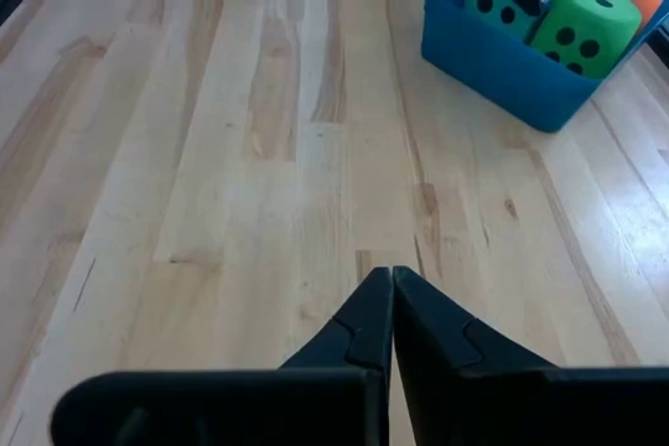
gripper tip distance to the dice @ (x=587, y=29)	385 millimetres
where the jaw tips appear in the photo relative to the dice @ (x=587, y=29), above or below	below
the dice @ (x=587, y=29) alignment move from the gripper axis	200 millimetres to the right, then 93 millimetres up
